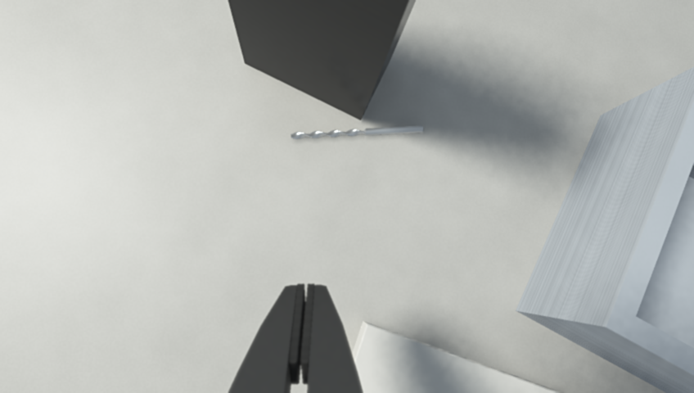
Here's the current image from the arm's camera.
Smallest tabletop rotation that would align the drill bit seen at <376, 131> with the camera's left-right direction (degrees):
5 degrees
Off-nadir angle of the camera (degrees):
11 degrees
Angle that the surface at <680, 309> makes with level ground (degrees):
0 degrees
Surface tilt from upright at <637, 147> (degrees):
0 degrees
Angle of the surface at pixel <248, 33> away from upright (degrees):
0 degrees
